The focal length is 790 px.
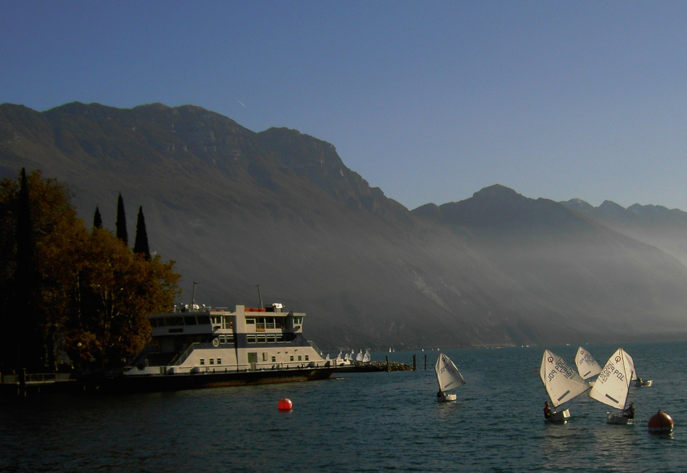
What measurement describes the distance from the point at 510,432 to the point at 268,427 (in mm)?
17772

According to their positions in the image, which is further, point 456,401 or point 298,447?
point 456,401

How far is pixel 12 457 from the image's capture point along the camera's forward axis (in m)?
47.8

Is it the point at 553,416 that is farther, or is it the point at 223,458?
the point at 553,416

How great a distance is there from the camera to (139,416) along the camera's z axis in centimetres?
6737

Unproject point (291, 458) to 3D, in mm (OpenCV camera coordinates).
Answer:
(-2932, 12731, 45696)

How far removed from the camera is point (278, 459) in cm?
4519

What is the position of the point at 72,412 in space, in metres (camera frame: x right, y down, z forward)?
(-24.10, 15.70, 71.89)

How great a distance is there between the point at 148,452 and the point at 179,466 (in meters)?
5.50

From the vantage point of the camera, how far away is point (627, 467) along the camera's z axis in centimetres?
3926

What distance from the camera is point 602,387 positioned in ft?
181

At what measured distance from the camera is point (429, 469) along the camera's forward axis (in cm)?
4100

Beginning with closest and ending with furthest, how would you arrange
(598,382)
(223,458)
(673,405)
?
1. (223,458)
2. (598,382)
3. (673,405)

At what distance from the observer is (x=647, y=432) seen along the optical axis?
50042 millimetres

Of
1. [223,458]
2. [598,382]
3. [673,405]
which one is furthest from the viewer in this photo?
[673,405]

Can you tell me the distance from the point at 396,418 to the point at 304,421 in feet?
24.6

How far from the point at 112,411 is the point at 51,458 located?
25.8m

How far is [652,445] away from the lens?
4546 centimetres

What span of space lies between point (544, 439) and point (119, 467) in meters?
25.3

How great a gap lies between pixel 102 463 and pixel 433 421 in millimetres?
26288

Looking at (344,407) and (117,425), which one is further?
(344,407)

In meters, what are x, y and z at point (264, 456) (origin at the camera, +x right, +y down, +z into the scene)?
(-4.60, 12.81, 46.52)

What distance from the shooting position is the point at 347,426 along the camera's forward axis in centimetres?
5949
